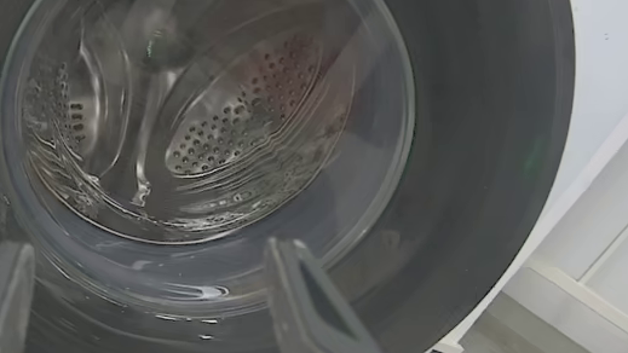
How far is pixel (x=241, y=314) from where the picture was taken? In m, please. 0.493 meters
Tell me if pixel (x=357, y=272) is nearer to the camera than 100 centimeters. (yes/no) yes
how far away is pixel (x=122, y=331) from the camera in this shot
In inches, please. 18.2 inches
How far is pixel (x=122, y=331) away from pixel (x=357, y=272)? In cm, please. 19.6 centimeters
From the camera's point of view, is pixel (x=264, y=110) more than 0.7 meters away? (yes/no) no
